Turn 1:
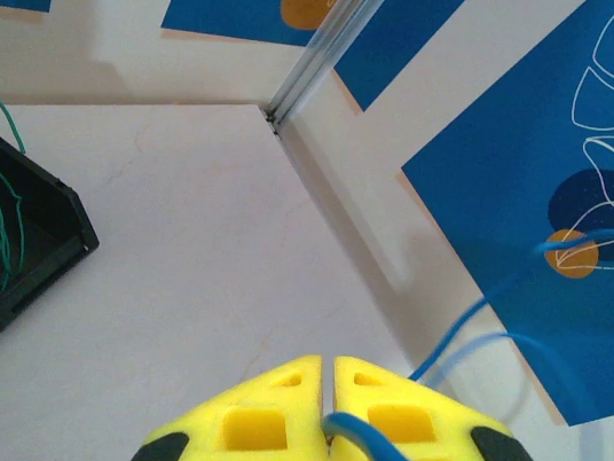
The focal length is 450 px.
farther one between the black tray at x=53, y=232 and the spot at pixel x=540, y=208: the spot at pixel x=540, y=208
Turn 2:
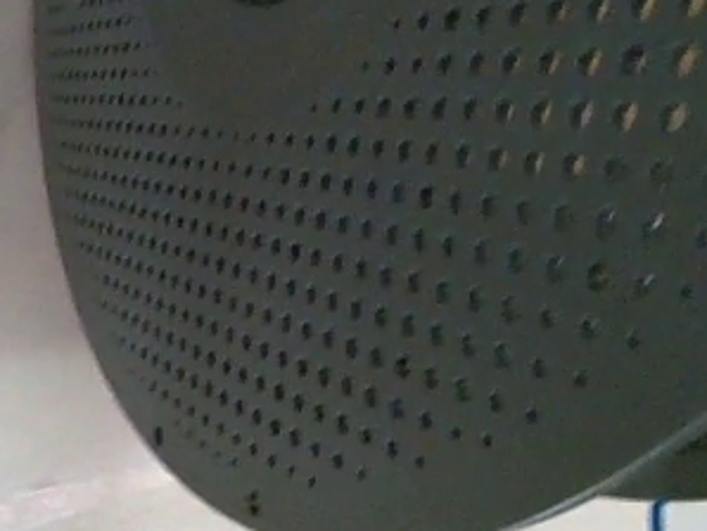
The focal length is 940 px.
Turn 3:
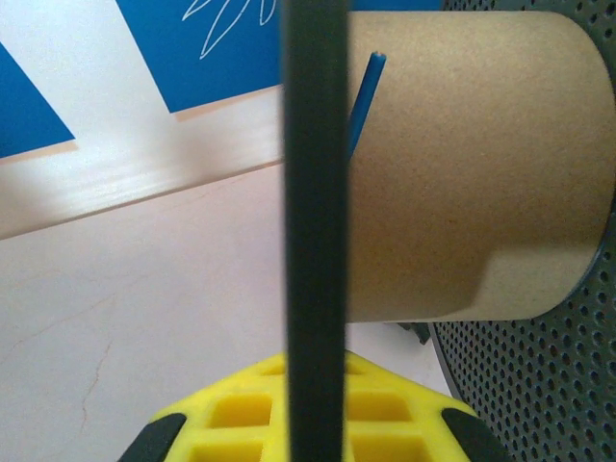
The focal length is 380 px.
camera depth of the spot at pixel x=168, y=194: 58.3 centimetres
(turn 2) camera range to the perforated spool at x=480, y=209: 9.4 centimetres
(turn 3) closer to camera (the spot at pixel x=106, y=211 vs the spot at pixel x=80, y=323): the spot at pixel x=80, y=323
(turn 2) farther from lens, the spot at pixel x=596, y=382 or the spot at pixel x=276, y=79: the spot at pixel x=276, y=79
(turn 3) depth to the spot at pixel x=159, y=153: 53.3 centimetres
